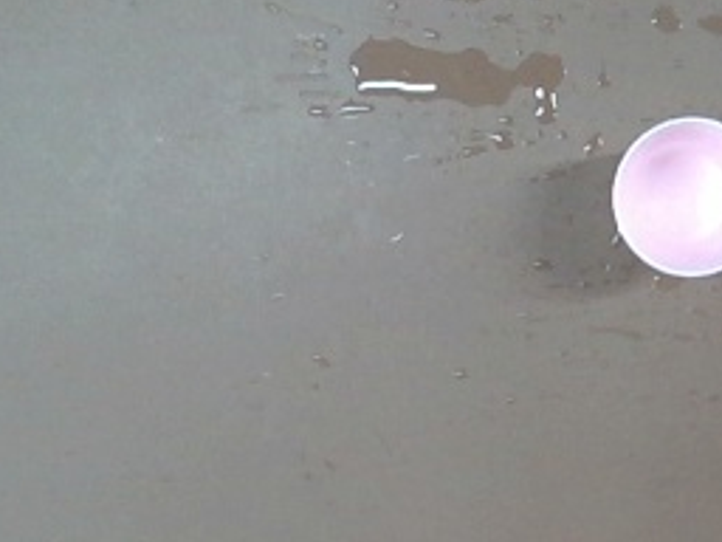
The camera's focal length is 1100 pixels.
Please identify which of the spot at (635, 21) and the spot at (69, 529) is nearest the camera. the spot at (635, 21)
how far away is the spot at (604, 263) from the camera in this shot 612 millimeters
distance from camera to the spot at (356, 340)? 646 millimeters
Please determine how far apart the spot at (447, 117) and the spot at (647, 523) are. 261 millimeters
How far away does the spot at (447, 117) sit from the point where this was shot? 625 millimeters
From this vantage point, how far off is the spot at (647, 523)? 618 millimeters
